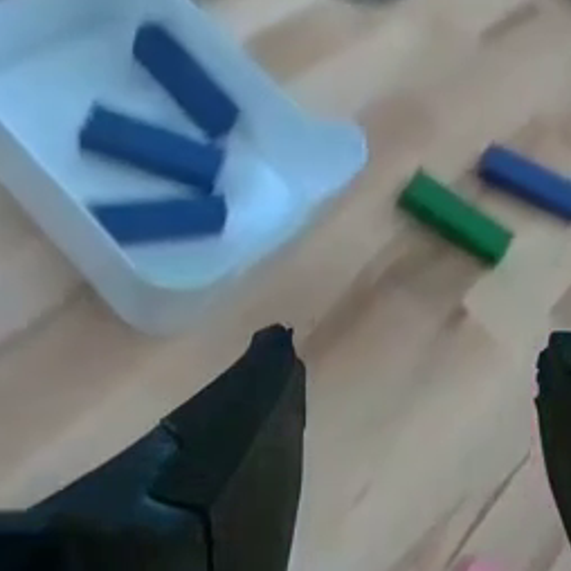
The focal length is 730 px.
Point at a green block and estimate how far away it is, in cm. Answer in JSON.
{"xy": [464, 225], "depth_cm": 44.9}
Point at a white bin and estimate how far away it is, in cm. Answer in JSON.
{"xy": [28, 7], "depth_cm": 38.1}
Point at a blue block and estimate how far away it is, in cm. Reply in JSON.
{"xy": [533, 183], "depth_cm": 48.7}
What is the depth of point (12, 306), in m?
0.348
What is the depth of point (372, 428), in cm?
38.1
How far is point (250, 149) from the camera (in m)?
0.430
